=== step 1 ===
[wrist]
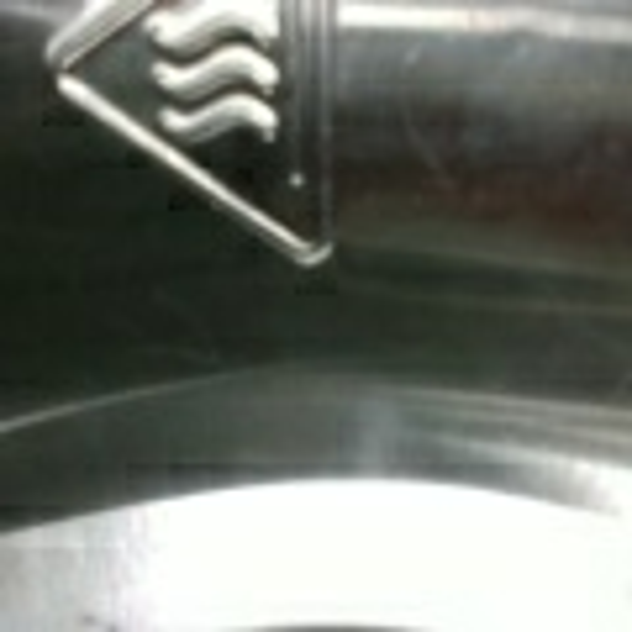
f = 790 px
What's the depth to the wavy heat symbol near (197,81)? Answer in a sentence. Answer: The camera's distance to the wavy heat symbol near (197,81) comes out to 5.7 centimetres.
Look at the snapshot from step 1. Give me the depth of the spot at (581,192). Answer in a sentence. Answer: The estimated depth of the spot at (581,192) from the camera is 7.6 centimetres.
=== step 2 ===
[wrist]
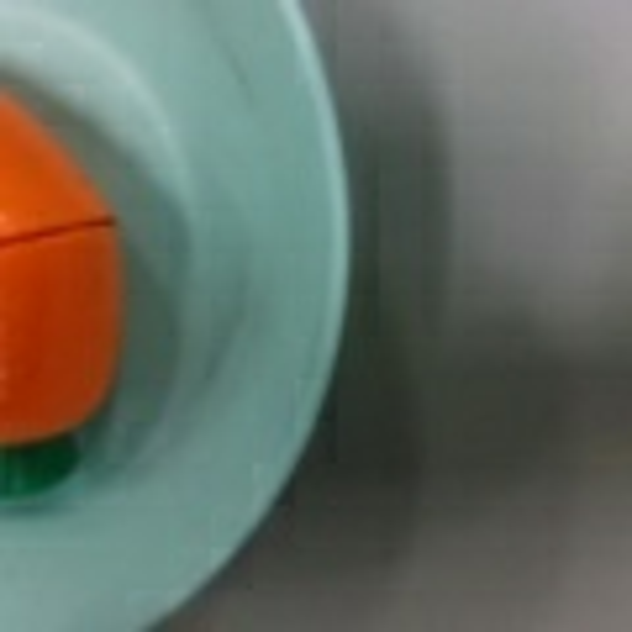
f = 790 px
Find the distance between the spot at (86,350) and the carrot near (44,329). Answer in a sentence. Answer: Measured point to point, the spot at (86,350) and the carrot near (44,329) are 0.8 centimetres apart.
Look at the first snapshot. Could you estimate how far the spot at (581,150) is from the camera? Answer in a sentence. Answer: The z-distance from the camera to the spot at (581,150) is 7.4 centimetres.
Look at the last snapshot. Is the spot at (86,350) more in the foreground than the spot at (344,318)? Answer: yes
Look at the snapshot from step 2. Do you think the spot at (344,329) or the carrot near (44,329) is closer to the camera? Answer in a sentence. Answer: Depth-wise, of the spot at (344,329) and the carrot near (44,329), the nearer is the carrot near (44,329).
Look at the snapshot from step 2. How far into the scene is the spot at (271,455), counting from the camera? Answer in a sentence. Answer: The distance from the camera to the spot at (271,455) is 11.1 centimetres.
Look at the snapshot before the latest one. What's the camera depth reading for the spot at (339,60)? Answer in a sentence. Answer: The spot at (339,60) appears at a camera distance of 7.6 centimetres.
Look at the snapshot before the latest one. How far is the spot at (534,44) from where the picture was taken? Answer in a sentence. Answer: The spot at (534,44) has a depth from the camera of 7.2 centimetres.
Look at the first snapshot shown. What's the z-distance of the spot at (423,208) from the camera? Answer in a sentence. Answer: The camera sees the spot at (423,208) at a depth of 8.1 centimetres.
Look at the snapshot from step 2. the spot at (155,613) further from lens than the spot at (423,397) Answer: no
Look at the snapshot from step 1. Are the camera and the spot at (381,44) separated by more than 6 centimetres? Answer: yes
